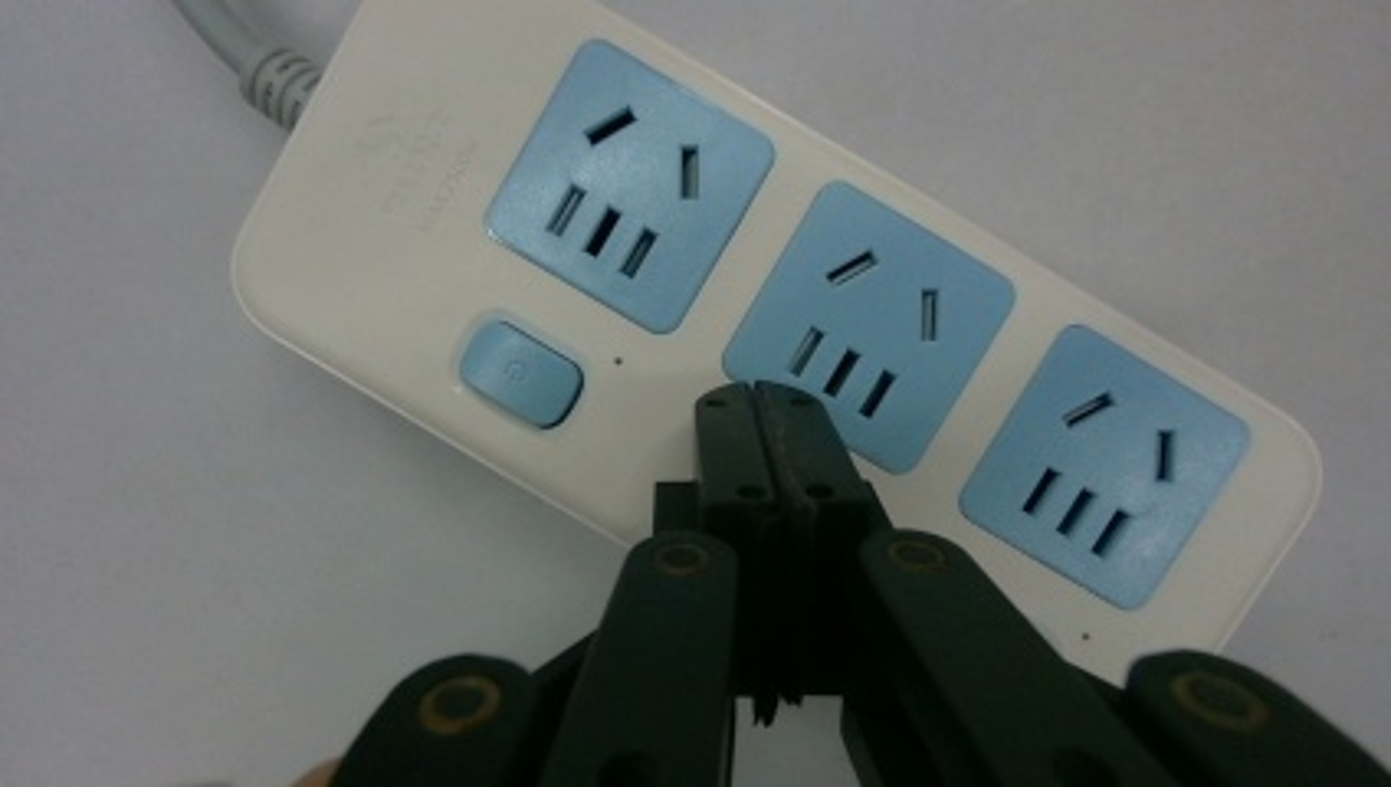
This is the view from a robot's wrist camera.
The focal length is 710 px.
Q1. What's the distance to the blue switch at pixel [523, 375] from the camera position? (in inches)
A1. 4.4in, roughly.

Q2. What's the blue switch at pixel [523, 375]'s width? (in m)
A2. I'd put it at 0.011m.

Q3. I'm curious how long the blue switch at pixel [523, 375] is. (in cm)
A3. Looks like 1.8cm.

